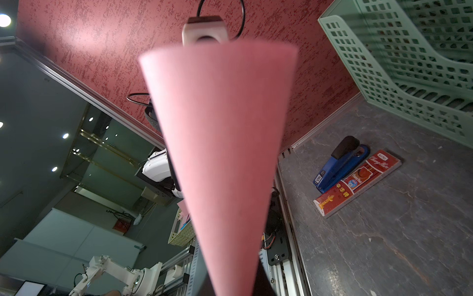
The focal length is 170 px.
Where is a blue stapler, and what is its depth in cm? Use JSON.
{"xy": [350, 153], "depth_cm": 41.2}
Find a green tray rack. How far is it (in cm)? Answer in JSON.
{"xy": [416, 82], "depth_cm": 40.9}
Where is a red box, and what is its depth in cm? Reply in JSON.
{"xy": [381, 163], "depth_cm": 36.4}
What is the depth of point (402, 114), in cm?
39.1
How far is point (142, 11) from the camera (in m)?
0.496
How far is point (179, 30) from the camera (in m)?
0.521
